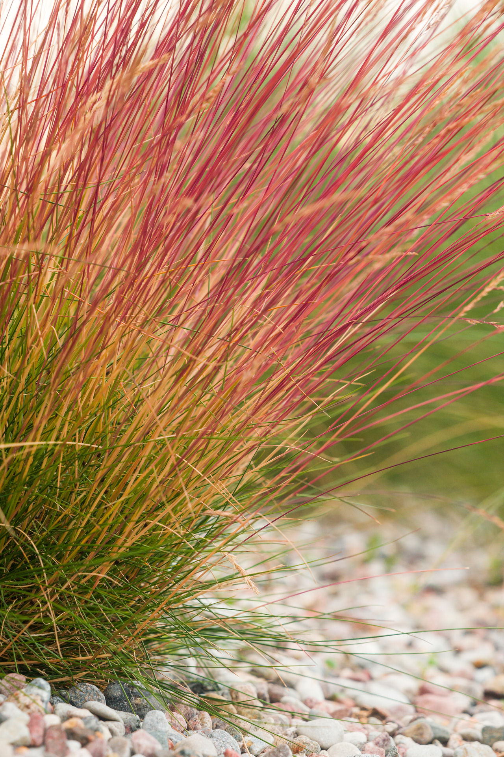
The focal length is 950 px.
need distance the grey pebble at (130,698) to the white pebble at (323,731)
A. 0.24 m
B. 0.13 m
B. 0.13 m
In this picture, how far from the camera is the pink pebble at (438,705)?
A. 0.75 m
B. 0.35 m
A. 0.75 m
